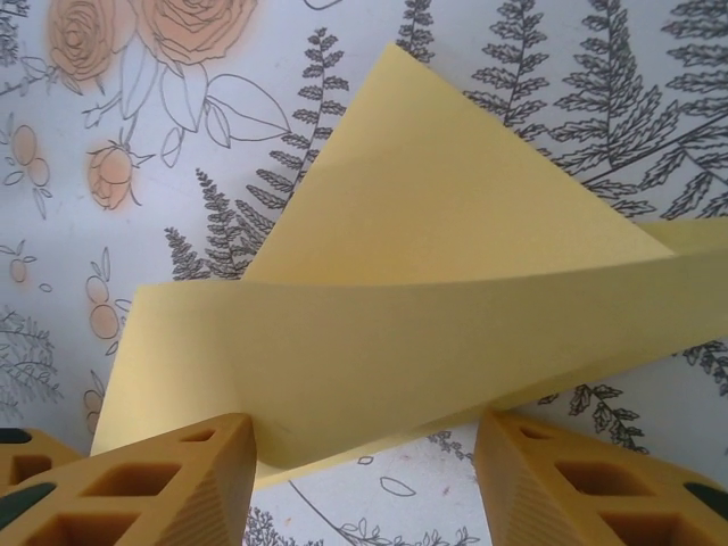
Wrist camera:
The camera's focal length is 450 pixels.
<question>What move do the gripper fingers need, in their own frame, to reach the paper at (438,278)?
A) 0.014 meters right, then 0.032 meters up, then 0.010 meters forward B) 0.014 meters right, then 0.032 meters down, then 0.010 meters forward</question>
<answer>A</answer>
